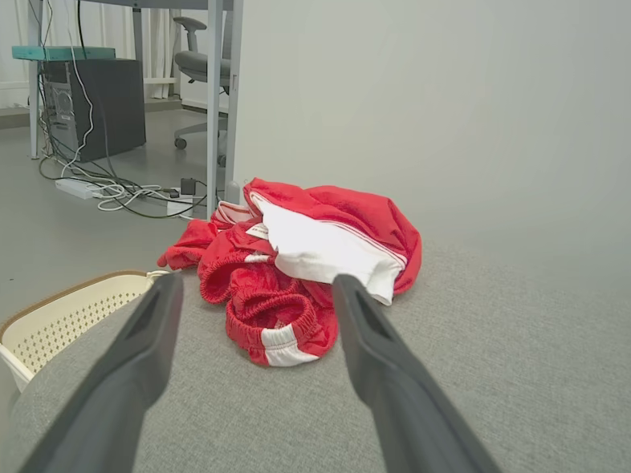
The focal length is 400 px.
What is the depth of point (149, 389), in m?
0.078
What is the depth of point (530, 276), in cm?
40.6
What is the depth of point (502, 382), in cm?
27.5
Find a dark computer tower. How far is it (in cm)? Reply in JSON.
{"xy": [111, 76], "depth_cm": 197.7}
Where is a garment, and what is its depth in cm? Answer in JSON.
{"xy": [279, 243], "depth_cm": 30.5}
